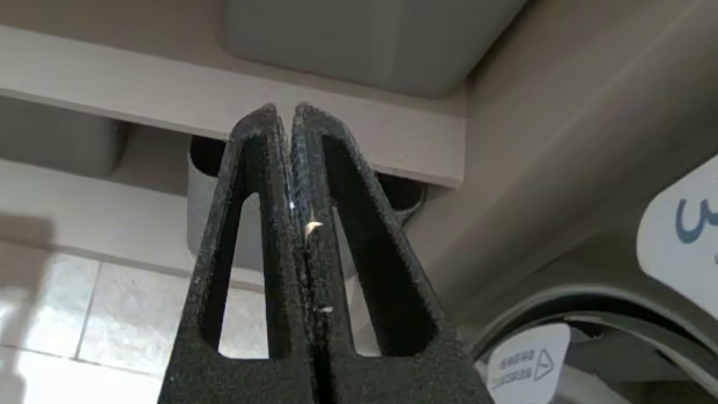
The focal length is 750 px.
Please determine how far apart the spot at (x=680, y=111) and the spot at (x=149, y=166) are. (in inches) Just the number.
30.4
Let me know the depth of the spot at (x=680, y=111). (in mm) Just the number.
464
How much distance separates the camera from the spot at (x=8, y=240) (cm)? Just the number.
100.5
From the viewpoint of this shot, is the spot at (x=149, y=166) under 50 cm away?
No
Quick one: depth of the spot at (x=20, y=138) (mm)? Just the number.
937
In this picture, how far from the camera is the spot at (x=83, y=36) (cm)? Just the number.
66.9
